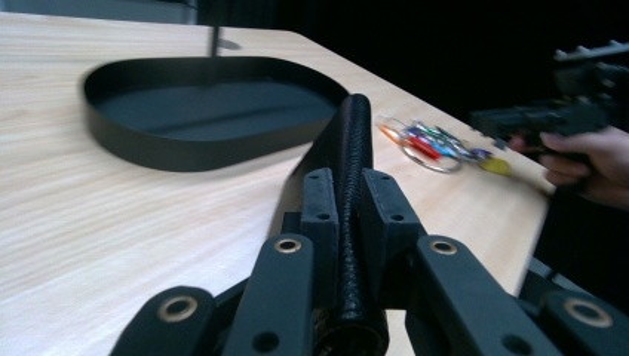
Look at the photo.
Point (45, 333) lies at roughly 0.143 m from the camera.
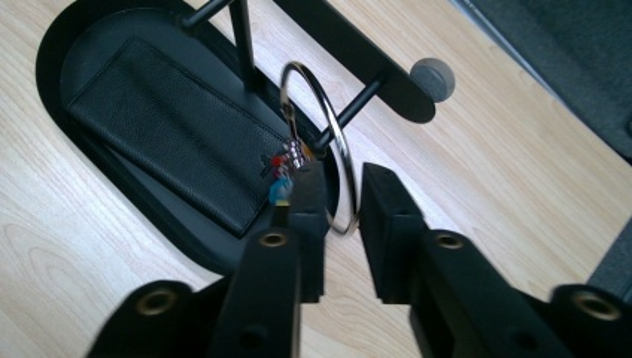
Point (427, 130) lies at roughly 0.329 m from the camera.
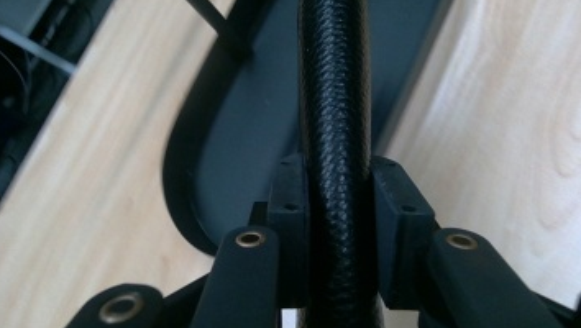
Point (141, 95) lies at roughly 0.345 m from the camera.
